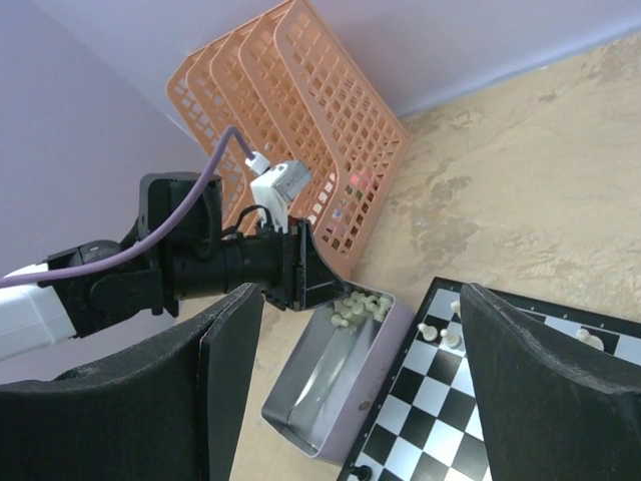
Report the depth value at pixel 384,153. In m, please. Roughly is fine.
Approx. 0.66m

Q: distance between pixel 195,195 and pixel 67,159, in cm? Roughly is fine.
Approx. 57cm

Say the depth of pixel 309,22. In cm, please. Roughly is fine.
Approx. 56cm

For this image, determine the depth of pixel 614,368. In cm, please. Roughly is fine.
Approx. 7cm

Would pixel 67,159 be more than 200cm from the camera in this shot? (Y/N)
N

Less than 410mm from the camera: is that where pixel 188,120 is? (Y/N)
N

